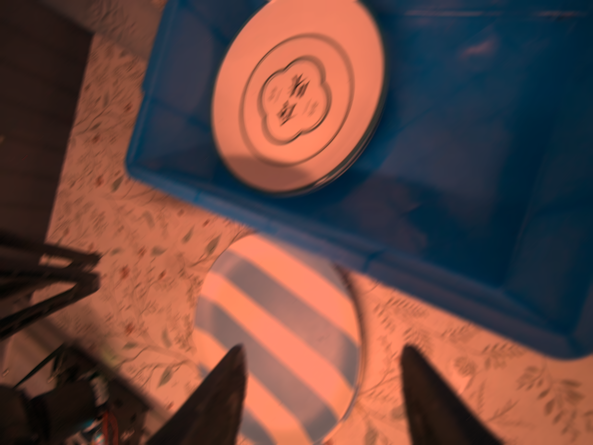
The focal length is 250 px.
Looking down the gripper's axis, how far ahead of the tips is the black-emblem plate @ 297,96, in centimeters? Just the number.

22.3

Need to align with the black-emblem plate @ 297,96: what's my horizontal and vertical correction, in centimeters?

left 2.5, then up 7.5

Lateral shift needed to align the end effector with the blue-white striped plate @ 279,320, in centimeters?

left 4.7

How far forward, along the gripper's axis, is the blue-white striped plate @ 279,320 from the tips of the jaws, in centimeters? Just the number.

13.2

